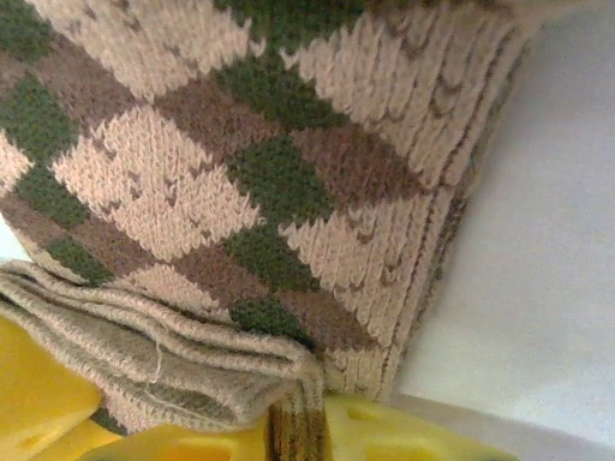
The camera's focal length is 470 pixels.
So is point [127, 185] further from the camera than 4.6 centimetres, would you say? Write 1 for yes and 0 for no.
1
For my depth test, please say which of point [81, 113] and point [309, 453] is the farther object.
point [309, 453]
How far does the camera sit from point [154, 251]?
7.4 centimetres
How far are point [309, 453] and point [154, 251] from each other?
4.6 centimetres
